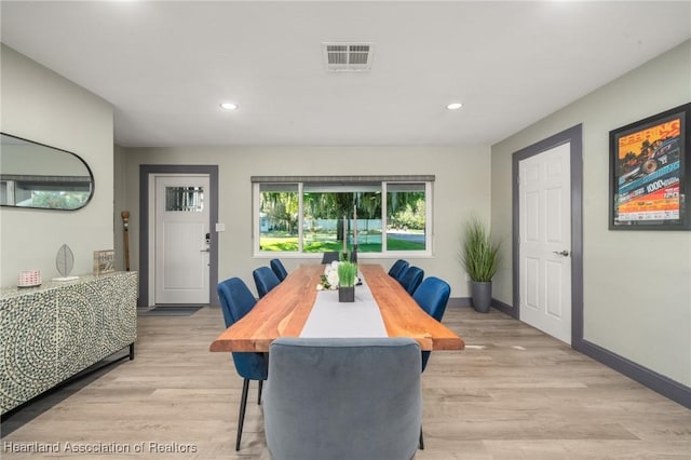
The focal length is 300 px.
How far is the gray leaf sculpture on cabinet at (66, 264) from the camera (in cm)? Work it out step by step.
Edge pixels: (61, 244), (68, 280)
Actual size ≈ 28.1 cm
Apparent size = √((68 - 61)² + (280 - 244)²) = 37 px
Depth = focal length × actual size / apparent size = 300 × 28.1 / 37 = 227.8 cm
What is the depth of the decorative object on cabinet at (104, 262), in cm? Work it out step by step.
Edge pixels: (104, 249), (104, 274)
Actual size ≈ 21.2 cm
Apparent size = 274 - 249 = 25 px
Depth = focal length × actual size / apparent size = 300 × 21.2 / 25 = 254.4 cm
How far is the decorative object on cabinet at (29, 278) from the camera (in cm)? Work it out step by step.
Edge pixels: (17, 279), (41, 279)
Actual size ≈ 16.2 cm
Apparent size = 41 - 17 = 24 px
Depth = focal length × actual size / apparent size = 300 × 16.2 / 24 = 202.5 cm
